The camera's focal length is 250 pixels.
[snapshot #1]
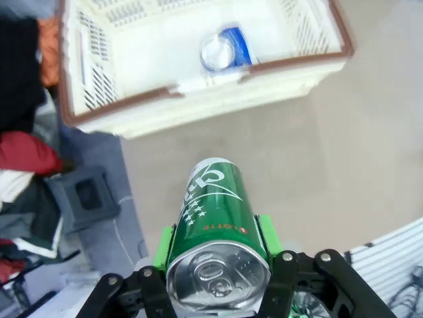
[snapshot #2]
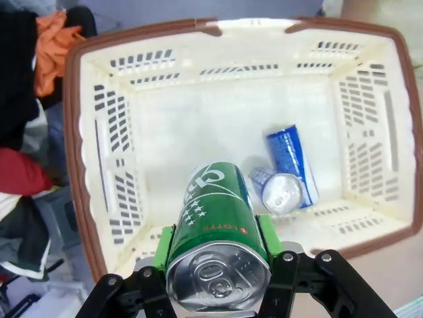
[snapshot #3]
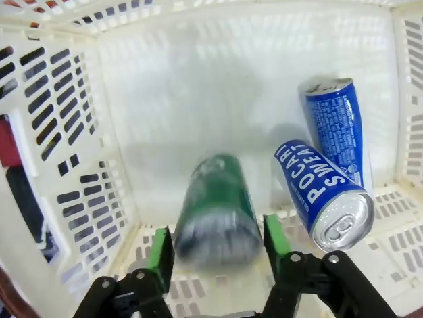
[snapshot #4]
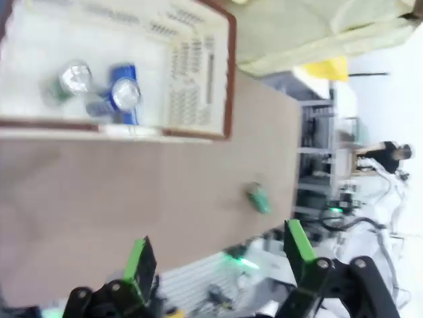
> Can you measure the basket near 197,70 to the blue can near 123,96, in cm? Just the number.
19.1
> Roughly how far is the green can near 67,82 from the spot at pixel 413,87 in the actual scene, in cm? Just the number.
481.2
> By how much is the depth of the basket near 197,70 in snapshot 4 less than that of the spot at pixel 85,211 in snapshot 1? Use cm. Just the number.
65.0
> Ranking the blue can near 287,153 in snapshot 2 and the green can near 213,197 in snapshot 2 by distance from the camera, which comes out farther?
blue can
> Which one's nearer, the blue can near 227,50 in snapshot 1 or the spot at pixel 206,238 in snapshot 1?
spot at pixel 206,238 in snapshot 1
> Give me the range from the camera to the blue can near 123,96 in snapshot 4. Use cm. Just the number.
34.9
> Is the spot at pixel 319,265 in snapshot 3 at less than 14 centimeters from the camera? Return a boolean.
True
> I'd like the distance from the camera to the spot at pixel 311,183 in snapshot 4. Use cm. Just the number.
283.8
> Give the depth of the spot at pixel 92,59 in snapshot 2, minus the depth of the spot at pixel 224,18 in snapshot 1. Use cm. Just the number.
-22.8
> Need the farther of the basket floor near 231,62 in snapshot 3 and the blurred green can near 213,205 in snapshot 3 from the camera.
basket floor
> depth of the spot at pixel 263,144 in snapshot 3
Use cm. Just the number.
26.7
